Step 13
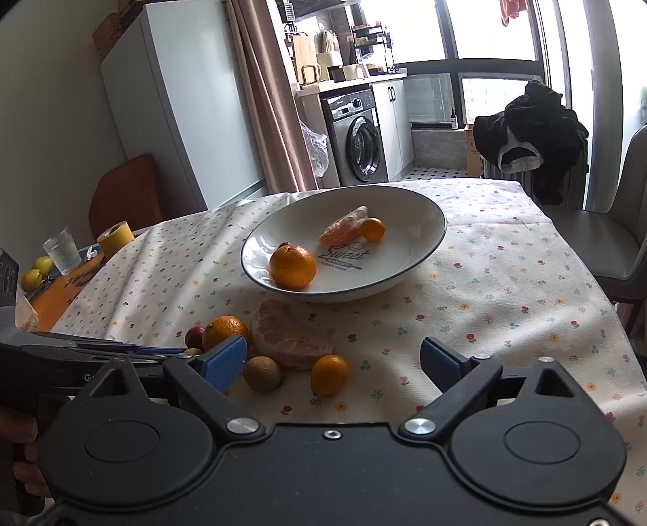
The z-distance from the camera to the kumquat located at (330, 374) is 18.2 centimetres.
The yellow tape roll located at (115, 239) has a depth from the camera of 48.4 centimetres.
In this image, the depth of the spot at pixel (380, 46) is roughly 211.5 centimetres.
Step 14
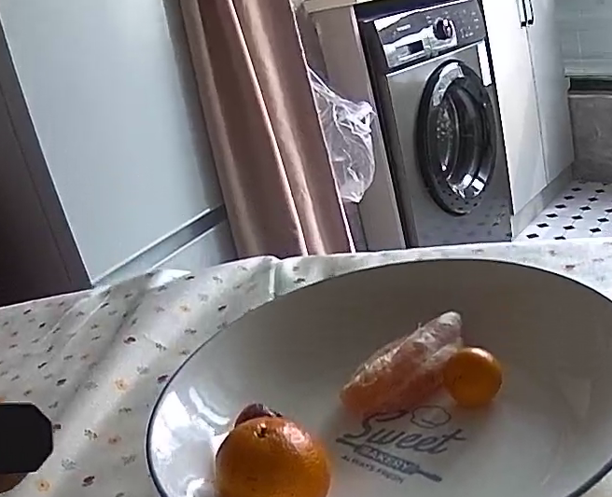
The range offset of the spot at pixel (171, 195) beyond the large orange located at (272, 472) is 95.5 centimetres.
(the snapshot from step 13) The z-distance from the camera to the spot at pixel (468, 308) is 21.9 centimetres.
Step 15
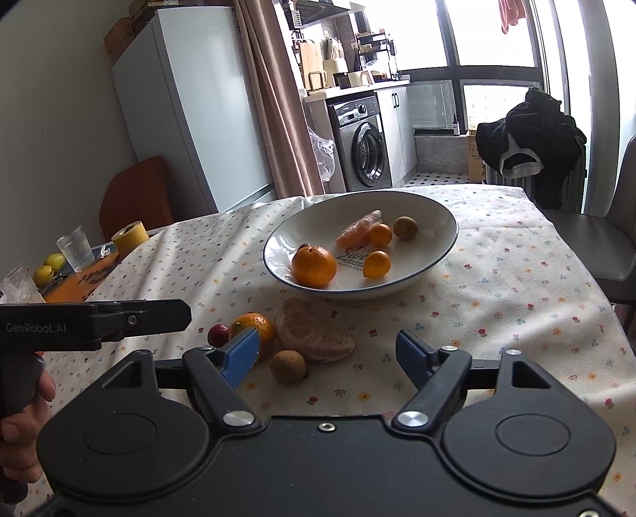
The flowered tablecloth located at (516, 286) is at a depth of 23.2 centimetres.
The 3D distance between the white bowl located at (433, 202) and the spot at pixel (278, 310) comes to 21.0 centimetres.
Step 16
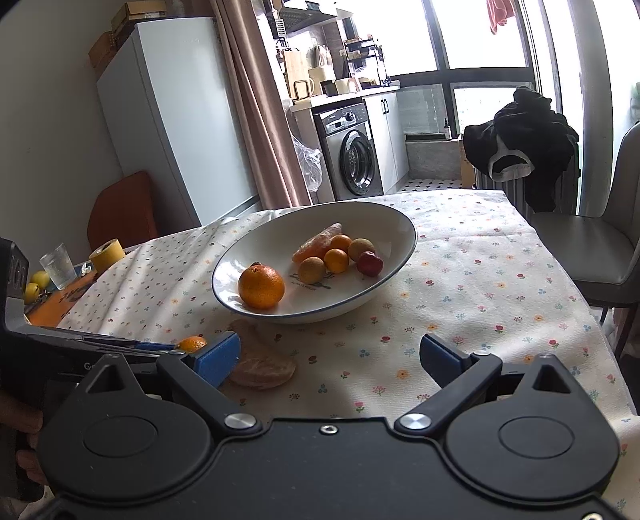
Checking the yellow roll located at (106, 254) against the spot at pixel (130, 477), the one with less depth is the spot at pixel (130, 477).
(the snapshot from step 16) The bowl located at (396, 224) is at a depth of 30.0 centimetres.
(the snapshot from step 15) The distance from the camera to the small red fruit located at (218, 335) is 24.2 centimetres.
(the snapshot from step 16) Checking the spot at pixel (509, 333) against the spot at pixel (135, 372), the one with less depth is the spot at pixel (135, 372).
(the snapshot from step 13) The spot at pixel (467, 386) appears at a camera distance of 6.9 centimetres.
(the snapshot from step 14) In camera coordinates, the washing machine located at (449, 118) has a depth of 184.0 centimetres.
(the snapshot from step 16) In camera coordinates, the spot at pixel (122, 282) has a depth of 40.2 centimetres.
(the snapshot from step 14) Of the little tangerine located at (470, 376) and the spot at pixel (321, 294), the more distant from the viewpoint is the spot at pixel (321, 294).
